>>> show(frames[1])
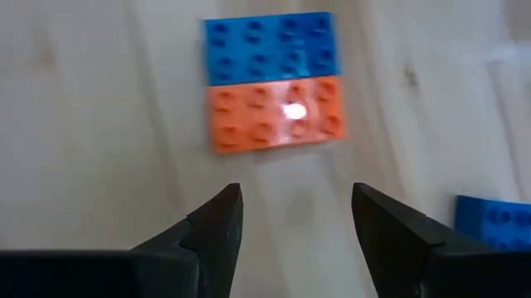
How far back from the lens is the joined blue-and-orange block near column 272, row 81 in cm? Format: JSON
{"result_cm": 13}

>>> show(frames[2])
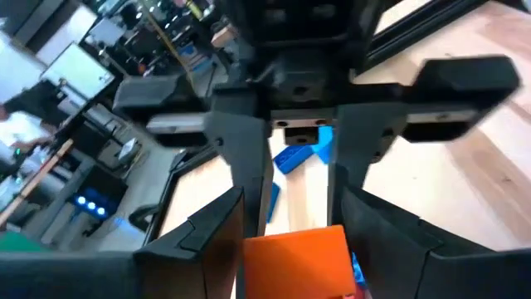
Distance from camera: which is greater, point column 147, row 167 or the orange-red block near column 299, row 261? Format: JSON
{"result": "point column 147, row 167"}

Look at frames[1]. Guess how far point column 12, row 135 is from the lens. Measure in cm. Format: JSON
{"result_cm": 13}

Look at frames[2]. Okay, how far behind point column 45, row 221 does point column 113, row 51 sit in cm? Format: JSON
{"result_cm": 122}

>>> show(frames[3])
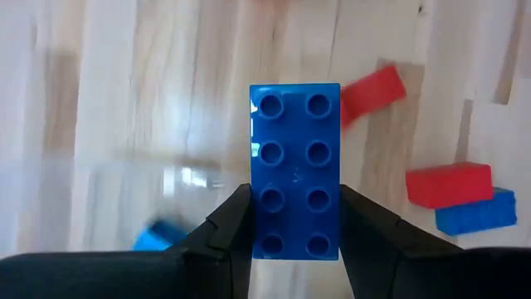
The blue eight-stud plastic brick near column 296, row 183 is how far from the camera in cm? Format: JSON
{"result_cm": 9}

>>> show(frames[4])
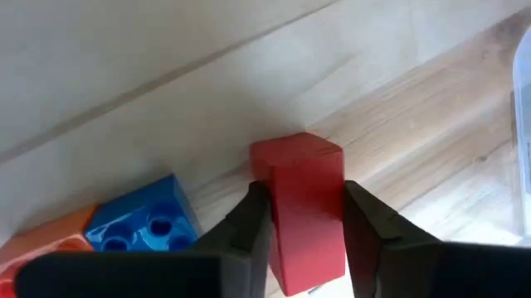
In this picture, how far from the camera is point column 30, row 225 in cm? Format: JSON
{"result_cm": 10}

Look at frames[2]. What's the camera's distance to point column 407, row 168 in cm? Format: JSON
{"result_cm": 32}

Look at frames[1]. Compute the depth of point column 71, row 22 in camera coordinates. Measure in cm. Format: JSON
{"result_cm": 14}

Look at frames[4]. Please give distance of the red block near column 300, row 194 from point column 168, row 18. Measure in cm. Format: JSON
{"result_cm": 8}

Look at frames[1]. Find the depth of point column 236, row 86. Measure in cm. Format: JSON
{"result_cm": 13}

